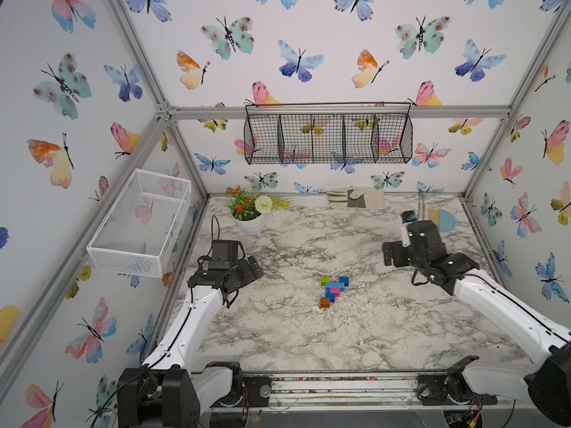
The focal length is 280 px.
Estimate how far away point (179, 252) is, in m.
1.091
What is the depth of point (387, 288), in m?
0.952
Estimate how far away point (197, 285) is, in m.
0.568
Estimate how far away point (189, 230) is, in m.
1.169
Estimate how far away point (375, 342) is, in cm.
84.2
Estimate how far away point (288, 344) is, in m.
0.839
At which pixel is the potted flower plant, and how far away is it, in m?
(248, 210), 0.979 m
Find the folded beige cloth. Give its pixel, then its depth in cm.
(361, 197), 122.2 cm
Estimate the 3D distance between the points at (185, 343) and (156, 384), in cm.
6.6
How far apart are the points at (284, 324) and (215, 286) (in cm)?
38.3
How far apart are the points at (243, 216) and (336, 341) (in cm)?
52.3
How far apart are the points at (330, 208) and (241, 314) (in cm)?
54.8
